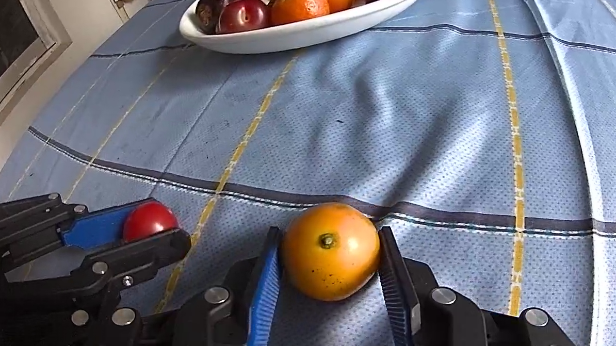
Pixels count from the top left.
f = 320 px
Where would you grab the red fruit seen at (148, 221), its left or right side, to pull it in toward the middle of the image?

Right

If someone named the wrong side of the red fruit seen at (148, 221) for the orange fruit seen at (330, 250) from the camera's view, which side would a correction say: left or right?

Right

